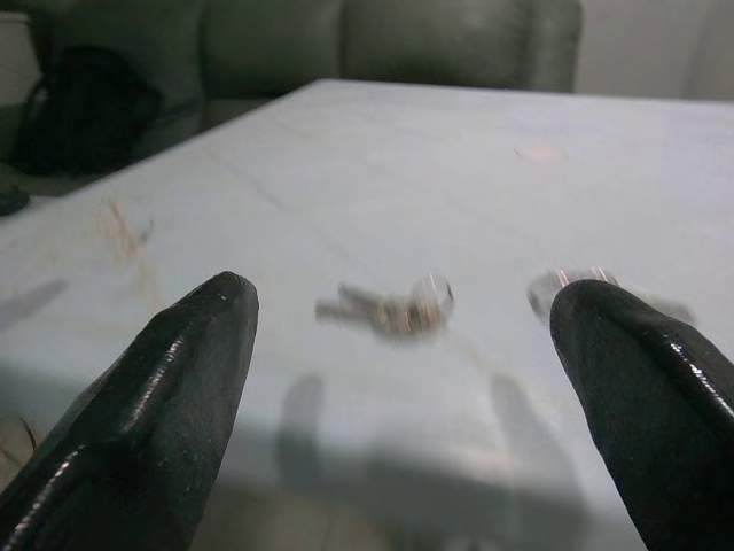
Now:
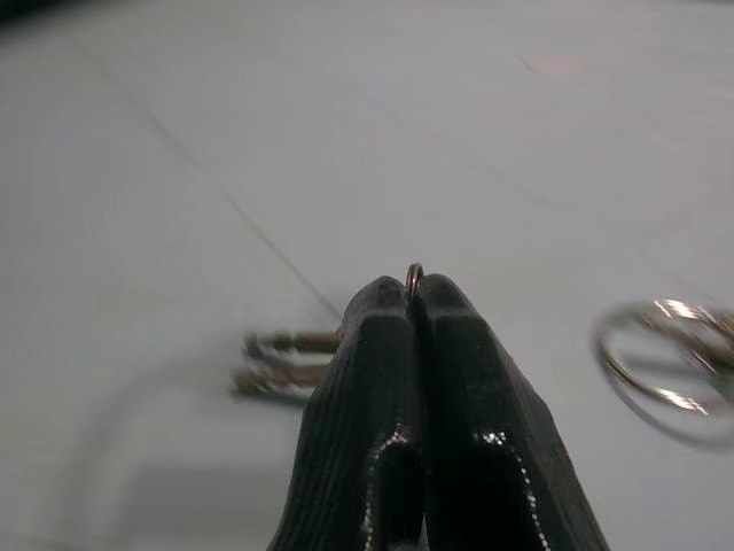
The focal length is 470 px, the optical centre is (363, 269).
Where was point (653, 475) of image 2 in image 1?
[522, 349]
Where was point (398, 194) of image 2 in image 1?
[402, 235]
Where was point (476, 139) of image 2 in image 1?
[457, 204]
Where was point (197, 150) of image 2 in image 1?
[277, 216]
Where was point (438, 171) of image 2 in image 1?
[429, 223]
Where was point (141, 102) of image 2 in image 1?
[238, 190]
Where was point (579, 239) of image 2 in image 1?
[513, 256]
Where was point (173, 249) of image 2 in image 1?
[270, 264]
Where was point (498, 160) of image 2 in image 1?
[470, 216]
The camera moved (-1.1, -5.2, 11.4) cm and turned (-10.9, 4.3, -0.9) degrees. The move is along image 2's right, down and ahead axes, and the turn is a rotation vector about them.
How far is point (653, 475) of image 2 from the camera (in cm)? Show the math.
Match in image 1: (522, 349)
Lens distortion: small
With the camera's turn undone = (522, 349) rotated by (10.9, -4.3, 0.9) degrees = (481, 260)
Parallax in y = 260 - 475 = -215 px
Pixels from centre = 260 - 269 = -9 px
Depth = (focal length · move down - pixels from centre · move ahead) / parallax = (470 · (-5.2) - (-9) · 11.4) / (-215) = (-2444 - (-102.6)) / (-215) = -2341.4 / (-215) = 10.9 cm
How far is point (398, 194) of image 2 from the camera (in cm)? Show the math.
Match in image 1: (402, 235)
Lens distortion: small
With the camera's turn undone = (402, 235) rotated by (10.9, -4.3, 0.9) degrees = (368, 143)
Parallax in y = 143 - 194 = -51 px
Pixels from centre = 143 - 269 = -126 px
Depth = (focal length · move down - pixels from centre · move ahead) / parallax = (470 · (-5.2) - (-126) · 11.4) / (-51) = (-2444 - (-1436.4)) / (-51) = -1007.6 / (-51) = 19.8 cm
